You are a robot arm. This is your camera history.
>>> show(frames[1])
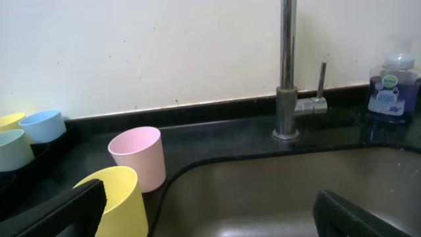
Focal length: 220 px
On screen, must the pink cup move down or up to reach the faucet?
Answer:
up
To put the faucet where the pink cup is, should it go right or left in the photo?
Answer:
left
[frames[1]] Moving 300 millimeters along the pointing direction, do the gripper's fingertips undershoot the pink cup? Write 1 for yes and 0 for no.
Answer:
0
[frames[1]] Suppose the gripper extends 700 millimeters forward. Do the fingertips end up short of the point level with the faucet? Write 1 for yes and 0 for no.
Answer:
0
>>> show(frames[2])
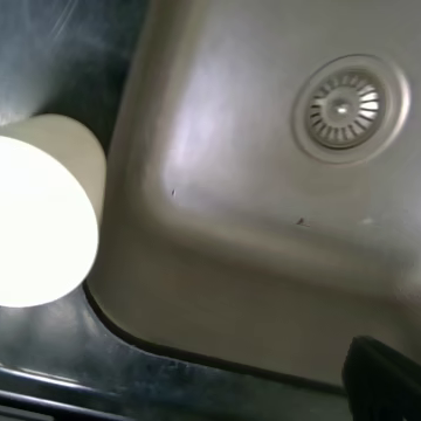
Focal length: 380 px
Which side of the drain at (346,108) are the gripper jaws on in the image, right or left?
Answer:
left
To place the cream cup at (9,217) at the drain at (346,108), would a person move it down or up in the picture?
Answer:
up
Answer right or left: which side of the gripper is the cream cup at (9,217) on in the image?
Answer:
left
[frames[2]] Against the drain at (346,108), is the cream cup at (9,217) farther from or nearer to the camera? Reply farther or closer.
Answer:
closer
